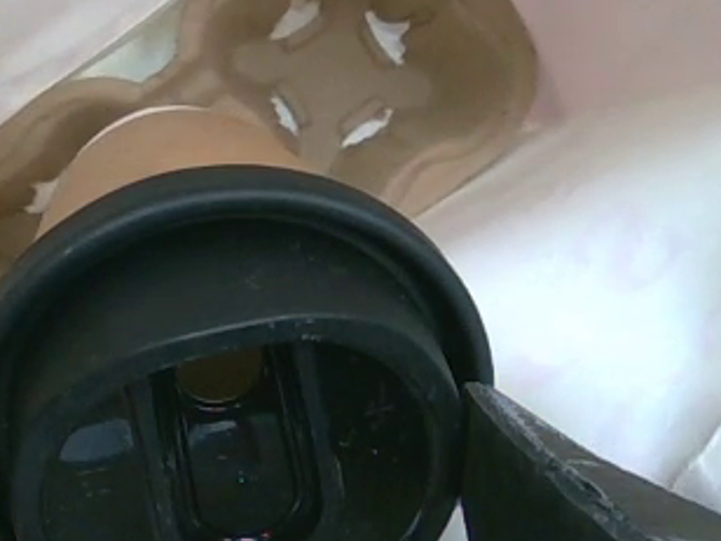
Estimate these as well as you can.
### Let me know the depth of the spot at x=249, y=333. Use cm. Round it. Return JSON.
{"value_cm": 12}

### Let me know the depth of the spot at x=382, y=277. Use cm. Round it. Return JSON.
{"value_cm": 14}

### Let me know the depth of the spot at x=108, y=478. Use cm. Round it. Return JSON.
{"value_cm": 14}

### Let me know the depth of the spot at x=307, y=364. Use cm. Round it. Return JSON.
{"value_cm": 14}

